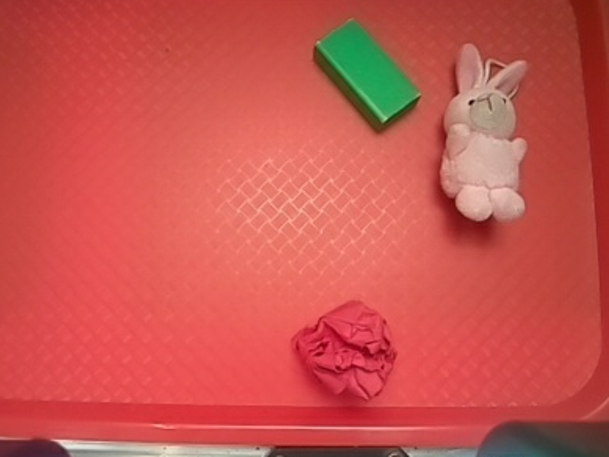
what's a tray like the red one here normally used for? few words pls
carrying or holding items
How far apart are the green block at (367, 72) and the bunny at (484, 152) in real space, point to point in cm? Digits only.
8.5
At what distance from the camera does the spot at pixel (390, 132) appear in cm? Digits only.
33.2
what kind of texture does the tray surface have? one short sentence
It has a raised crisscross, basket-weave style texture.
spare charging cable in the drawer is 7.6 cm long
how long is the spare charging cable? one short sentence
The spare charging cable is 7.6 cm long.
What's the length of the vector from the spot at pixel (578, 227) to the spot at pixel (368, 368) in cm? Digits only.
15.8
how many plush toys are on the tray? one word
One
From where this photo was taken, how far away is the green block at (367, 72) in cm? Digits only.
32.6
